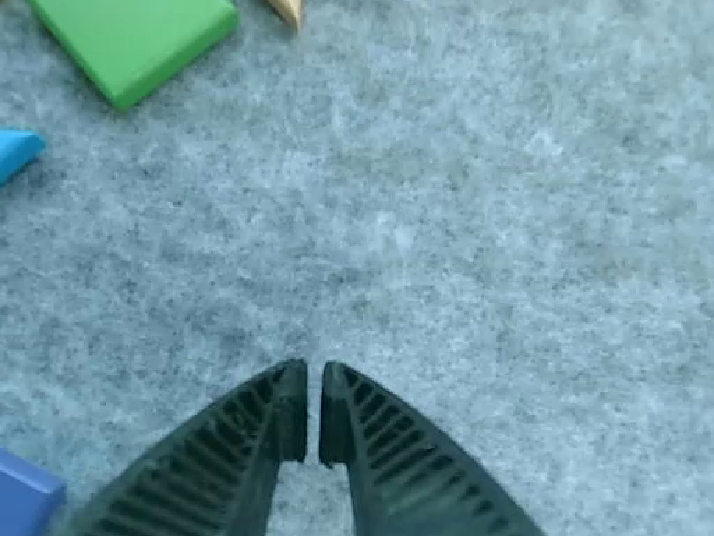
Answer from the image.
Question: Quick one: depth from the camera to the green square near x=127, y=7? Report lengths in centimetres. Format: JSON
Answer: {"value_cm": 13.7}

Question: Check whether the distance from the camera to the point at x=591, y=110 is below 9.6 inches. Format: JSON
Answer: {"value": true}

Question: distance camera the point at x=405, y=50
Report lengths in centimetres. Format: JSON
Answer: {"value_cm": 15.0}

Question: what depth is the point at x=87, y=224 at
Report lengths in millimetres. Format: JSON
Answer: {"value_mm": 139}

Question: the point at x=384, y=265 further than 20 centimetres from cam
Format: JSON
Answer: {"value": false}

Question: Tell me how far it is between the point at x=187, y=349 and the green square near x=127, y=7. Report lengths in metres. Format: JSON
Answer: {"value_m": 0.076}

